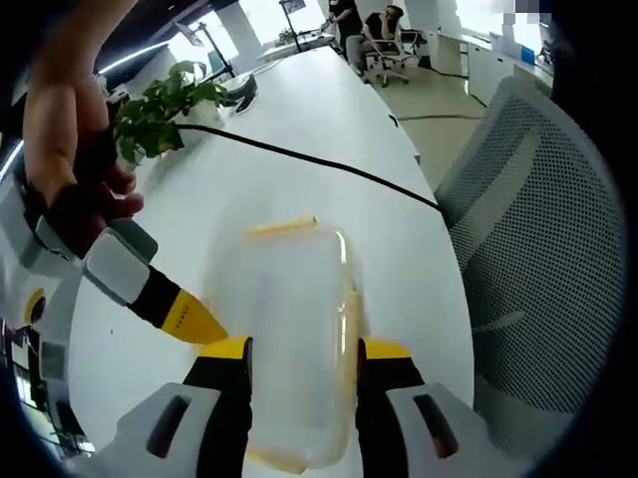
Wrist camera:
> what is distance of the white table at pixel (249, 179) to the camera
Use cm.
34.0 cm
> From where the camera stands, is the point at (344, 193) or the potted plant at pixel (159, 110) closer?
The point at (344, 193)
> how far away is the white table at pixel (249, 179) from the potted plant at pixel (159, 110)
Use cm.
40.4 cm
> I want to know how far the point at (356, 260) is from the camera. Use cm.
21.4 cm
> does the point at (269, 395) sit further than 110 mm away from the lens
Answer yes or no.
Yes
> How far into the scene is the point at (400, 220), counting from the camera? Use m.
0.222 m
